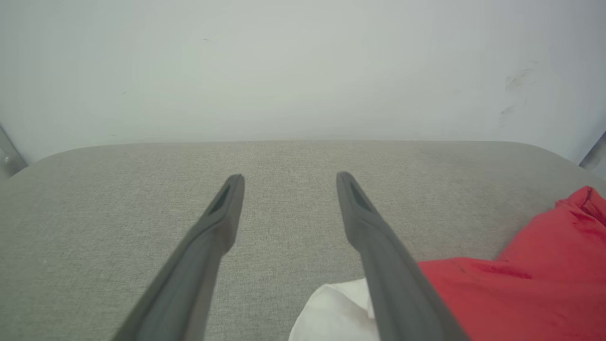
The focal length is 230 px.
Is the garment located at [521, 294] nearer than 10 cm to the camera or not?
No

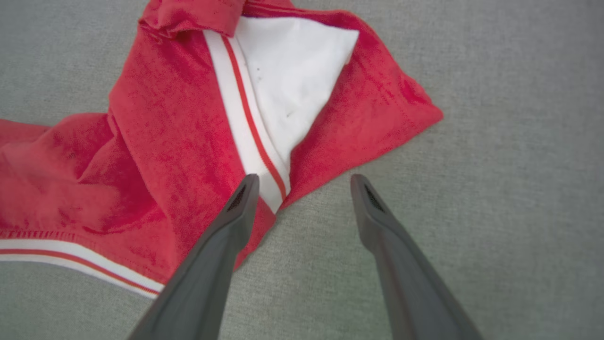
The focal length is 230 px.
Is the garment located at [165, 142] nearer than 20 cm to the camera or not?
Yes

